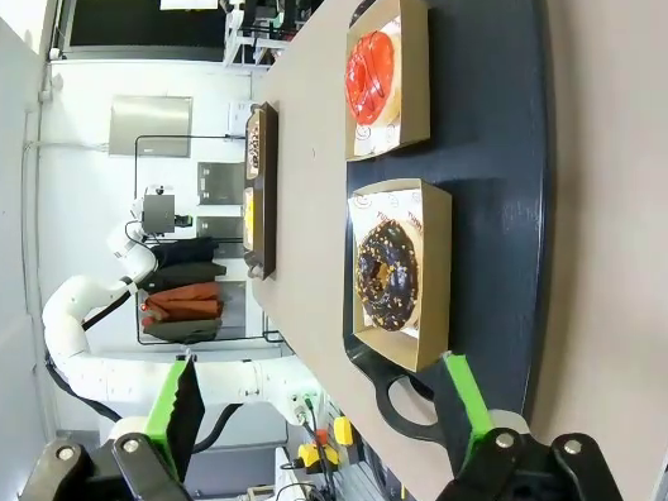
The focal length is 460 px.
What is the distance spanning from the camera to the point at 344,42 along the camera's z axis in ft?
1.868

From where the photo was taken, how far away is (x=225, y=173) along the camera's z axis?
4116mm

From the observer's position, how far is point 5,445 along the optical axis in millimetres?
2502

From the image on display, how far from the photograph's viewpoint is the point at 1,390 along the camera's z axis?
8.487ft

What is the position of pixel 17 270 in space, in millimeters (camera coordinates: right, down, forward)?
(-2515, 169, 3052)

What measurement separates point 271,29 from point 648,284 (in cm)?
308.0

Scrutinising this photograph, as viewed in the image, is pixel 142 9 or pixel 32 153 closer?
pixel 32 153

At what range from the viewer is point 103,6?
11.829 ft

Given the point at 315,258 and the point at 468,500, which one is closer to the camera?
the point at 468,500

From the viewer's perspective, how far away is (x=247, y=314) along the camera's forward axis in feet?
14.262

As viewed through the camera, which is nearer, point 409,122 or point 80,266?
point 409,122

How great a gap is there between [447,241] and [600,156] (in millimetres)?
148

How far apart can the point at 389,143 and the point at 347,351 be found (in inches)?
9.05

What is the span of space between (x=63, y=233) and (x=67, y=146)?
79.4 cm

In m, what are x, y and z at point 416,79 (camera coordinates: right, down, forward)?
(0.069, -0.139, 0.354)

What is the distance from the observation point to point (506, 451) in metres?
0.089

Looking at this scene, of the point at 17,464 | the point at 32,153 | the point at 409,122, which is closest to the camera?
the point at 409,122

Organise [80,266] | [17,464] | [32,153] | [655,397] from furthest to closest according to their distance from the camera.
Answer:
[80,266] → [32,153] → [17,464] → [655,397]

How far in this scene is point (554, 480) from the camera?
3.36 inches

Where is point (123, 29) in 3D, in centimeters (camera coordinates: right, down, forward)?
(-198.3, -210.6, 370.2)

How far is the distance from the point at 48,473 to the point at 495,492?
0.092m

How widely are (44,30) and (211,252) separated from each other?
263.1 centimetres

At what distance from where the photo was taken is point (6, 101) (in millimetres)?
2664
